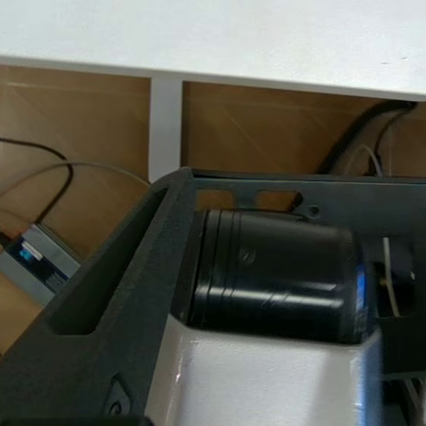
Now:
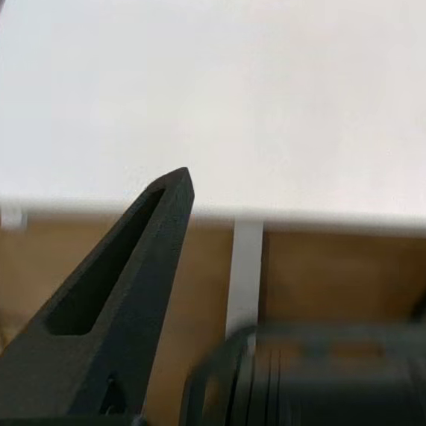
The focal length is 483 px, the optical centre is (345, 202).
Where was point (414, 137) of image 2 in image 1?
[341, 1]
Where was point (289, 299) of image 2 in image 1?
[210, 137]
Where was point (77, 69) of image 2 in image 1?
out of view
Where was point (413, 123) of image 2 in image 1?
out of view
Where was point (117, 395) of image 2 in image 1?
on the gripper
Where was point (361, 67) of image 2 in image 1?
out of view
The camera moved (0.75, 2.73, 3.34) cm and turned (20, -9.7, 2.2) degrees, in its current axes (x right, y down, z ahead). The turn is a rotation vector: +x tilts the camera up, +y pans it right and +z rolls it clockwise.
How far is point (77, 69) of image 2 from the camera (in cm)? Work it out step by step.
Match in image 1: out of view, so can't triangulate
Estimated depth ≈ 34.8 cm
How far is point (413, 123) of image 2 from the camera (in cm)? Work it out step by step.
Match in image 1: out of view, so can't triangulate
Estimated depth ≈ 36.2 cm
